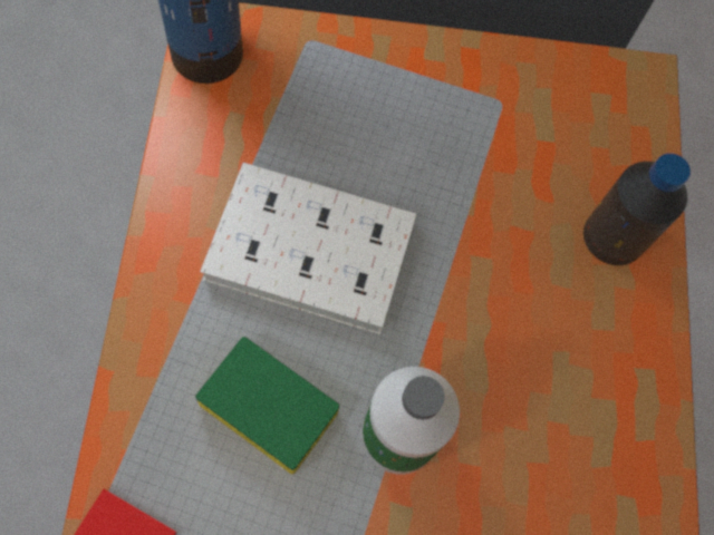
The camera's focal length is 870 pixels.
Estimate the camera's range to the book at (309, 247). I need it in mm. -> 809 millimeters
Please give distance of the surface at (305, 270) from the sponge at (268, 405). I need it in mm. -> 132 millimeters
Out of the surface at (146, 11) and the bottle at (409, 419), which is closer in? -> the bottle at (409, 419)
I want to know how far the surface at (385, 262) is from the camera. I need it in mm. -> 809 millimeters
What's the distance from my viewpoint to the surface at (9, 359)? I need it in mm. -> 1722 millimeters
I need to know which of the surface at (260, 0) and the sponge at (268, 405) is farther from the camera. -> the surface at (260, 0)
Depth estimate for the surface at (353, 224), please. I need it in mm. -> 821 millimeters
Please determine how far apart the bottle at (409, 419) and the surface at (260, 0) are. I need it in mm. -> 704 millimeters
